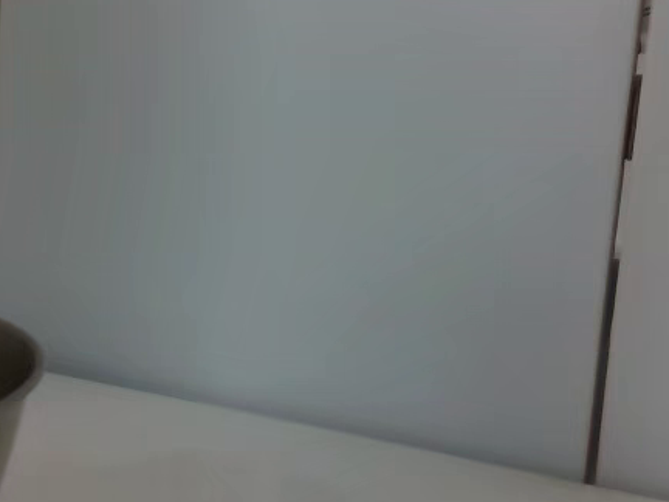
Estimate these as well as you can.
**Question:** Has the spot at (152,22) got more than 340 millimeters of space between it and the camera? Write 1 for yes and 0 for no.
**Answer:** 1

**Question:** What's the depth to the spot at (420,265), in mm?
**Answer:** approximately 529 millimeters

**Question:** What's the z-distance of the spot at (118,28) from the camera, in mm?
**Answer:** approximately 584 millimeters

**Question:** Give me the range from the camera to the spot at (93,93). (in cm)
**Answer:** approximately 59.6 centimeters

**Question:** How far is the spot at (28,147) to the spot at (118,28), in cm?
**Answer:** approximately 10.4 centimeters

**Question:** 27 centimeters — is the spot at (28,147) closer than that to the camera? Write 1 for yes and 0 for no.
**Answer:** 0

